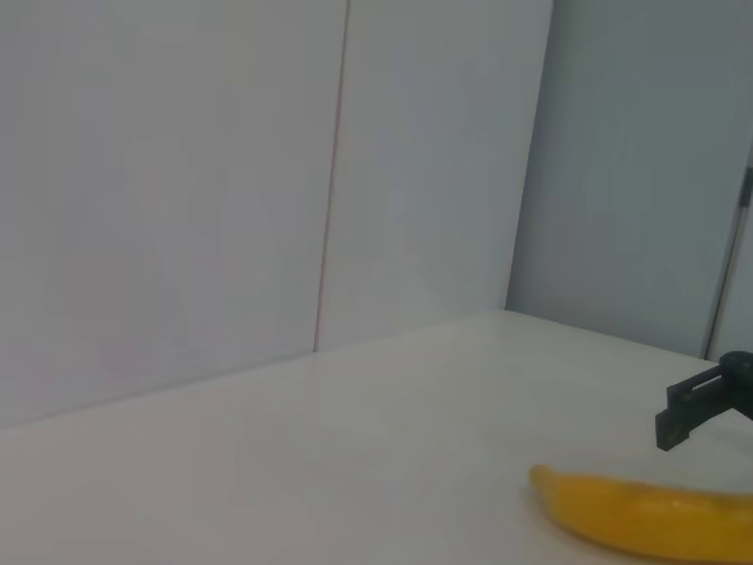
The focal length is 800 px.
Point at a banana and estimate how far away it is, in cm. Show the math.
Location: (679, 524)
Edges: (666, 557), (674, 489)
Span in pixels = sqrt((674 - 666)^2 + (557 - 489)^2) = 68 px
Real span ≈ 3.7 cm
Depth = focal length * real span / span in pixels = 800 * 3.7 / 68 = 43.5 cm
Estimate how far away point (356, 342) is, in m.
0.765
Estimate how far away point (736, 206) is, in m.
0.855
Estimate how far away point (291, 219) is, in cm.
64.8
